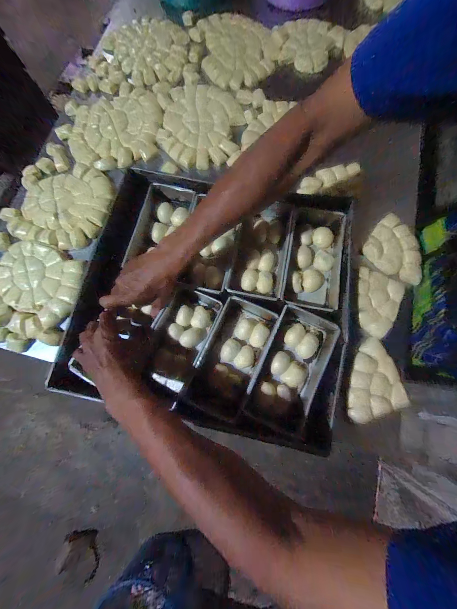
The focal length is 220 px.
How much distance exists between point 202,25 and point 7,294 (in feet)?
2.68

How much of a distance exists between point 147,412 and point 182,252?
21.2 cm

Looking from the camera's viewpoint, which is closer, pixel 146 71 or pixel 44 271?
pixel 44 271

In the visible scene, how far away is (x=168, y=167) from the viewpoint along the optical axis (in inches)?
19.83

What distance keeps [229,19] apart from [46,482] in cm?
197.9

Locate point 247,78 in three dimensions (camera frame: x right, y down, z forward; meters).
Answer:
(0.047, -0.569, 0.562)

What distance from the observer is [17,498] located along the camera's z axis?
1094mm

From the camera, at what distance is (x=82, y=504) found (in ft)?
3.78

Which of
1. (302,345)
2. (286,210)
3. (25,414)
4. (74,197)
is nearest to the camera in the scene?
(302,345)

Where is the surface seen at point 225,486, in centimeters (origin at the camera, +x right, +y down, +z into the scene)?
(-0.3, 18.1, 22.3)

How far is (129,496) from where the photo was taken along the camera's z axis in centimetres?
121.0

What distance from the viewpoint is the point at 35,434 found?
1145 mm

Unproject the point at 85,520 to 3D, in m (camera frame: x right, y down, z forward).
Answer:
(-0.727, 1.096, 1.133)

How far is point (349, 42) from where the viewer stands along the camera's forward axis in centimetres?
58.1

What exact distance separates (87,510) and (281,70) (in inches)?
76.84

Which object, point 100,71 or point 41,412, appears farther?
point 41,412

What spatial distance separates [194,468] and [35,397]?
57.94 inches

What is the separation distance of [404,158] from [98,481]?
5.904 feet

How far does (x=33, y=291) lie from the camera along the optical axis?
0.45 meters

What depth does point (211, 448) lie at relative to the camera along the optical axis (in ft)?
0.85

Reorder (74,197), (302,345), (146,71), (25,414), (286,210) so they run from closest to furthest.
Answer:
(302,345)
(286,210)
(74,197)
(146,71)
(25,414)

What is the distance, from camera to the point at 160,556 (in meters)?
0.96

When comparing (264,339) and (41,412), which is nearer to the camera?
(264,339)
